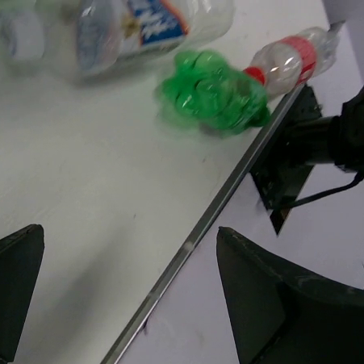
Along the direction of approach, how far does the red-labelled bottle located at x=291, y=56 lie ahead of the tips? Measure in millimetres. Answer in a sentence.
Measured along the approach axis, the fingertips are short of the red-labelled bottle located at x=291, y=56 by 276 millimetres.
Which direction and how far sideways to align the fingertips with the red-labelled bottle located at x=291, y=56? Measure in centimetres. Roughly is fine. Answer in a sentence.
To line the gripper up with the red-labelled bottle located at x=291, y=56, it needs to move 18 centimetres to the right.
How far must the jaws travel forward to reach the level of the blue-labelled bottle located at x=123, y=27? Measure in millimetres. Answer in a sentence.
The blue-labelled bottle located at x=123, y=27 lies ahead of the gripper tips, along the gripper axis, by 129 millimetres.
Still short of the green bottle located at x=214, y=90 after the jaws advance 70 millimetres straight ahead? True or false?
true
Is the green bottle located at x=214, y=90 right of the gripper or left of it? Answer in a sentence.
To bring the tool in line with the green bottle located at x=214, y=90, nudge it right.
